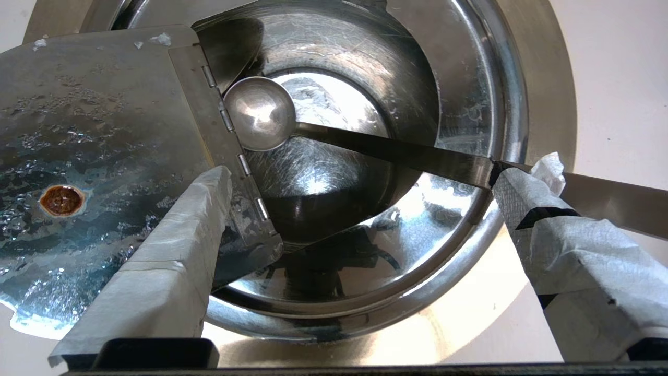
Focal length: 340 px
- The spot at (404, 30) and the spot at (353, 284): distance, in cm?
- 14.7 centimeters
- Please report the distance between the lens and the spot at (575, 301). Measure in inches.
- 3.1 inches
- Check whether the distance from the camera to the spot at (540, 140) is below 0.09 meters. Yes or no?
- no
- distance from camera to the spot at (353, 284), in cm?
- 19.2 centimeters
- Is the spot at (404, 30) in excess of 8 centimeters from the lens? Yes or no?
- yes
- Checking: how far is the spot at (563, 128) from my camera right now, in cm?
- 18.7 centimeters
